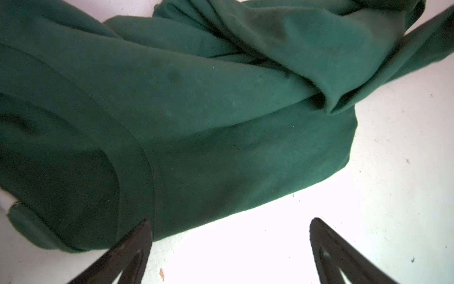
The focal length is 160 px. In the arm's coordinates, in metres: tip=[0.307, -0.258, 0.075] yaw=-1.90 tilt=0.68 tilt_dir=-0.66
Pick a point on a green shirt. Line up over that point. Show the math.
Green shirt: pixel (171, 118)
Spot straight below the gripper: (212, 209)
Offset right in the image ≈ -0.037 m
Offset up in the image ≈ 0.069 m
Image right, in the arm's axes = (cos(yaw), sin(yaw)) = (cos(-1.90), sin(-1.90)) = (-0.323, -0.946)
Image up, in the arm's axes = (-sin(yaw), cos(yaw)) = (0.946, -0.323)
Move = offset right × image right + offset up × image up = -0.037 × (-0.323, -0.946) + 0.069 × (0.946, -0.323) = (0.077, 0.013) m
New position = tip + move = (0.307, -0.258) + (0.077, 0.013) = (0.384, -0.245) m
Length of the move = √(0.077² + 0.013²) = 0.078 m
Lined up before moving (within 0.02 m)? 0.078 ≥ 0.02, so no
